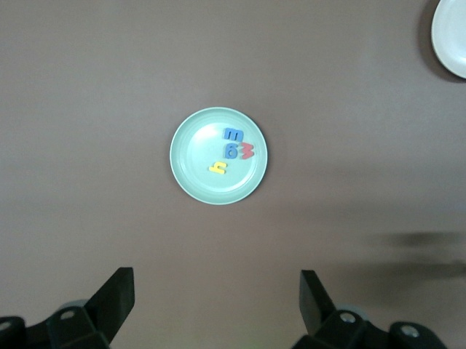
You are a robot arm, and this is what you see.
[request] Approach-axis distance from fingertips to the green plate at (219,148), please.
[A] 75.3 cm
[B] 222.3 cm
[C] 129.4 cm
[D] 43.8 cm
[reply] D
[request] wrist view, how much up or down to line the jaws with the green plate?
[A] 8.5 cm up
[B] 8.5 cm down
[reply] A
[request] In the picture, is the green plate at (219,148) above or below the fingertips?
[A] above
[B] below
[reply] A
